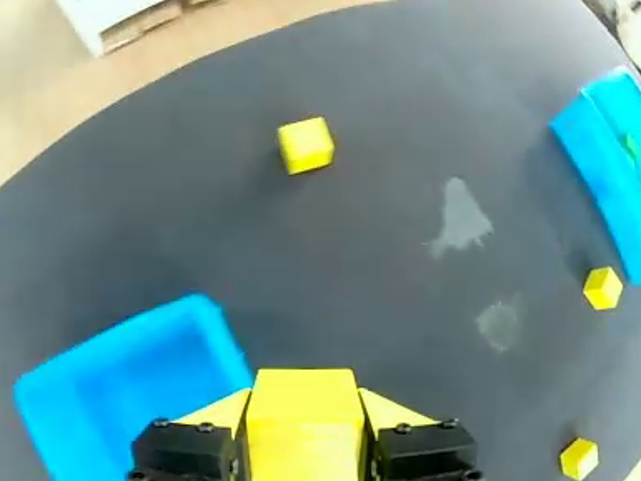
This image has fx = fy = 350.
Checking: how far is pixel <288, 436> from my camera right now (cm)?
8.7
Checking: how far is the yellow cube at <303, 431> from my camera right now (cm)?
8.7
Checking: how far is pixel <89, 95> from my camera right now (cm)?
104.3
